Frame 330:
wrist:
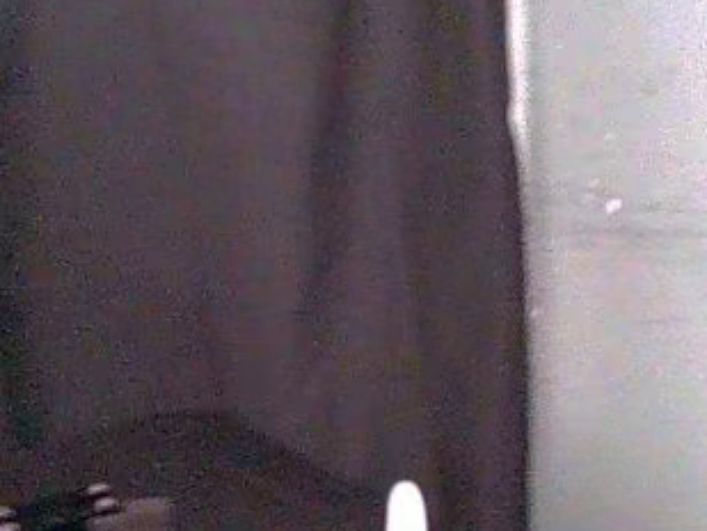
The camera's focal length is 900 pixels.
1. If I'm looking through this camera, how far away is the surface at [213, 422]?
~0.848 metres
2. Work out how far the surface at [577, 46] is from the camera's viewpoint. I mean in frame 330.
~0.824 metres
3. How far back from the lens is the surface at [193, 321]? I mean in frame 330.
~0.859 metres
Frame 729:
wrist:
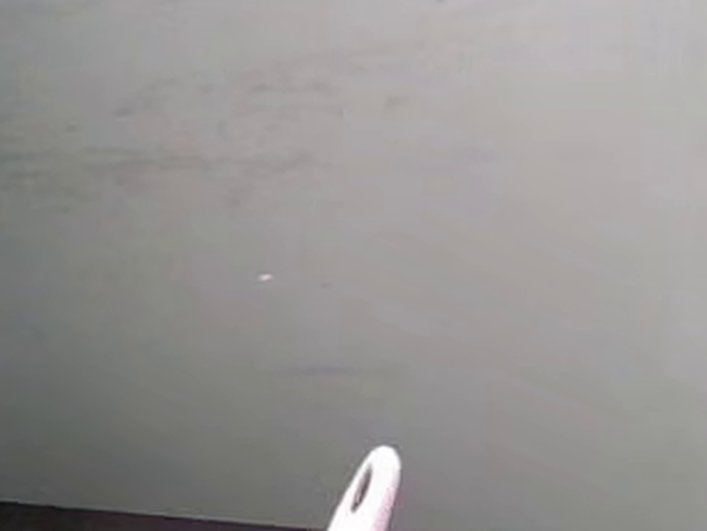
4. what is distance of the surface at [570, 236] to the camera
~0.696 metres
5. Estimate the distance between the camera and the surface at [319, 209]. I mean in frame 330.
~0.866 metres
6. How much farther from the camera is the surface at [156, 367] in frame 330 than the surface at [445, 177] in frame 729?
0.145 metres
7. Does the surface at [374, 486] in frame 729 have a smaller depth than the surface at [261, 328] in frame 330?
Yes
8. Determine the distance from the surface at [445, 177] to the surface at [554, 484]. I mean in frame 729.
~0.285 metres
